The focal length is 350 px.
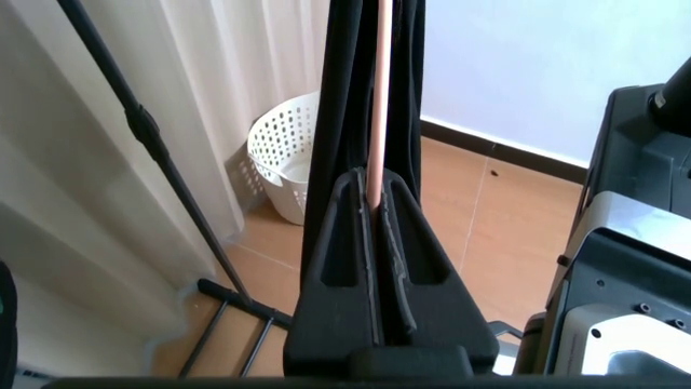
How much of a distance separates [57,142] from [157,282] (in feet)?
1.677

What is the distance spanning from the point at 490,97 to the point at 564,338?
47.92 inches

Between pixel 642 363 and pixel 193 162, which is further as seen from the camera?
pixel 193 162

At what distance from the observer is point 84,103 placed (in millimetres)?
581

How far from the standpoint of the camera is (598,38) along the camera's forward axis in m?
1.035

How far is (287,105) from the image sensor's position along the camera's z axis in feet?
4.099

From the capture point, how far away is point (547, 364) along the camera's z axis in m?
0.294

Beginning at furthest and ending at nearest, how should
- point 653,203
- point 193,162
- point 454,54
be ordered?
point 454,54, point 193,162, point 653,203

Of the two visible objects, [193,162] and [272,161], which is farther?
[272,161]

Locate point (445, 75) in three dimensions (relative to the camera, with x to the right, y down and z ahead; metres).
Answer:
(0.404, -0.468, 1.355)

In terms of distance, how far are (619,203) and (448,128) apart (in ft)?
4.027

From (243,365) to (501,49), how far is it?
131.7cm

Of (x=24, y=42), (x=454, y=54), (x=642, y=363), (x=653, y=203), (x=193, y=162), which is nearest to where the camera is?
(x=642, y=363)

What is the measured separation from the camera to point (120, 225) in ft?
2.482

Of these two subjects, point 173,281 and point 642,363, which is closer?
point 642,363

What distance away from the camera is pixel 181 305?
1105 millimetres

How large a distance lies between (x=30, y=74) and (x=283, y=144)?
83.0 cm

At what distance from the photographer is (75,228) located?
0.645 m

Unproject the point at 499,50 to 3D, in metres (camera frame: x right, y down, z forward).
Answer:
(0.542, -0.498, 1.191)

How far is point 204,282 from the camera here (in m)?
1.166

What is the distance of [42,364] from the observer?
678 mm

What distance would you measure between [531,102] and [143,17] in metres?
1.243

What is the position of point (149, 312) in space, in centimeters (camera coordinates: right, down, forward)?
(-50.9, 31.2, 92.2)
